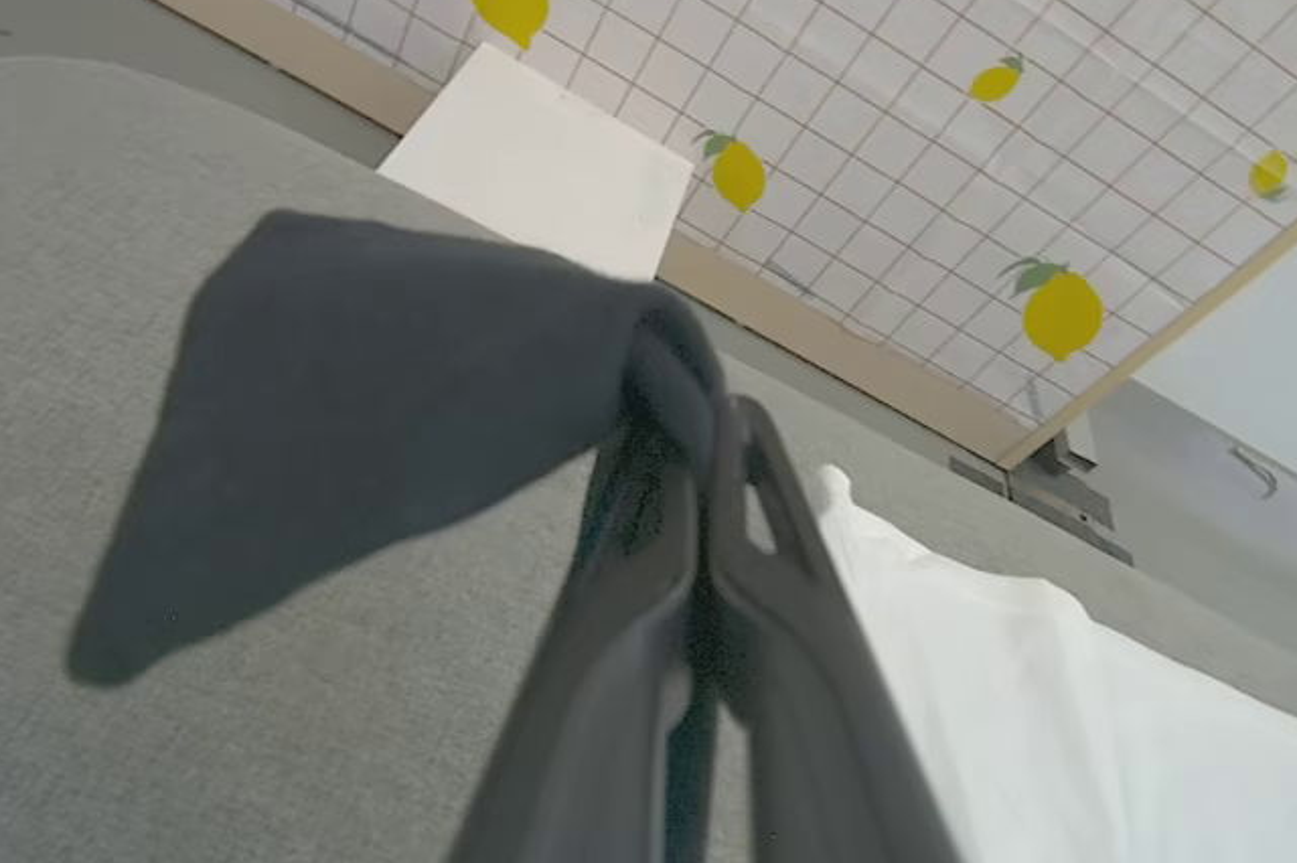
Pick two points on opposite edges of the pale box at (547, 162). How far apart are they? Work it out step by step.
Real size: about 22.2 cm
Edge pixels: (431, 104), (673, 227)
Size in pixels = sqrt((673 - 431)^2 + (227 - 104)^2) = 271 px
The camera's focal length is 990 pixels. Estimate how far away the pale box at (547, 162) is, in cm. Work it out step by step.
Distance from the camera = focal length * real size / size in pixels = 990 * 22.2 / 271 = 81.1 cm
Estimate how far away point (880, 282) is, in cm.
95.5
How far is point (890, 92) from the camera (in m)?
0.828
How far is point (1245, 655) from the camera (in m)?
0.488
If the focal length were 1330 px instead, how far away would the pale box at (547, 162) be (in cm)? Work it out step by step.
Distance from the camera = focal length * real size / size in pixels = 1330 * 22.2 / 271 = 109.0 cm
